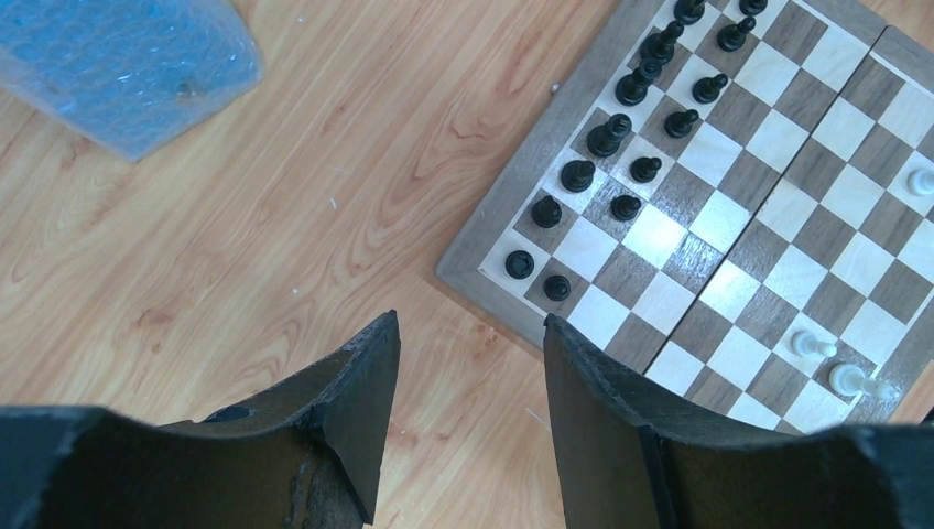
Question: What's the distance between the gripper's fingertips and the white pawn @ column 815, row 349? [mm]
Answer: 246

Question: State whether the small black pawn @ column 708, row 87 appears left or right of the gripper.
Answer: right

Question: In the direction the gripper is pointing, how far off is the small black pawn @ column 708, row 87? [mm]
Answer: 182

